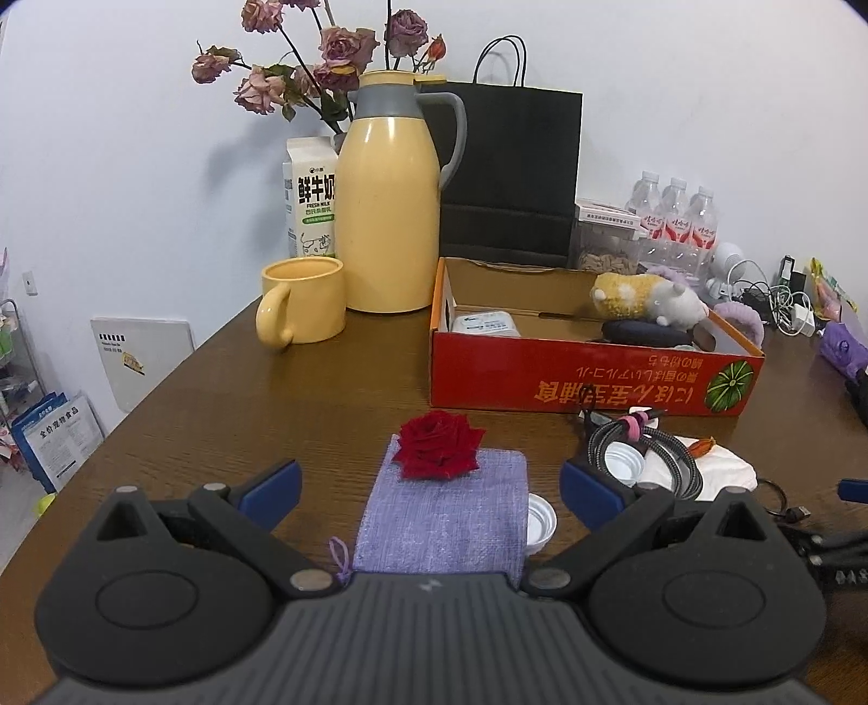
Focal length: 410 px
Sorting items by how far they are from the camera, farthest first, does the plush toy come after the red rose located at (437, 445)?
no
If a laser dot intended for the plush toy fell on the red rose located at (437, 445), would the dot be off to the left or right of where it should be?
left
If someone assumed the yellow thermos was exactly as large as the red rose located at (437, 445), would they underestimate or overestimate the size of the yellow thermos?
underestimate
With equal real widths, which would appear wider in the image: the red rose located at (437, 445) or the yellow thermos?
the red rose
Suppose the camera faces due south. Is the plush toy on the east or west side of the red rose located at (437, 445)?
west
Which of the purple cloth pouch or the plush toy could a straight wire from the camera reach only using the longer length?
the plush toy
